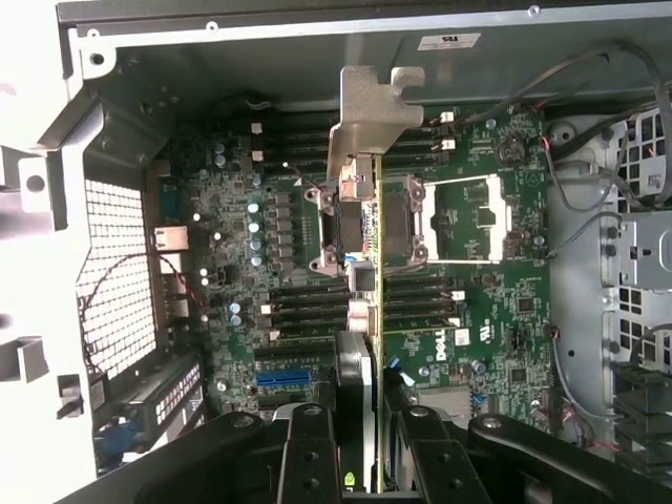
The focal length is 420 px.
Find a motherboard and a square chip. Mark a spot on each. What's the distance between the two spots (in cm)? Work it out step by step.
Motherboard: pixel (280, 249), depth ≈ 32.2 cm
Square chip: pixel (519, 375), depth ≈ 34.0 cm
Gap across the image ≈ 22.0 cm
Depth gap = 34.0 - 32.2 = 1.8 cm
Straight-line distance = sqrt(gap across the image^2 + depth gap^2) = sqrt(22.0^2 + 1.8^2) = 22.1 cm
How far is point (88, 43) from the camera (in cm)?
17.2
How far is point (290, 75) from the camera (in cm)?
25.7
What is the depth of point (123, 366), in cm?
24.6
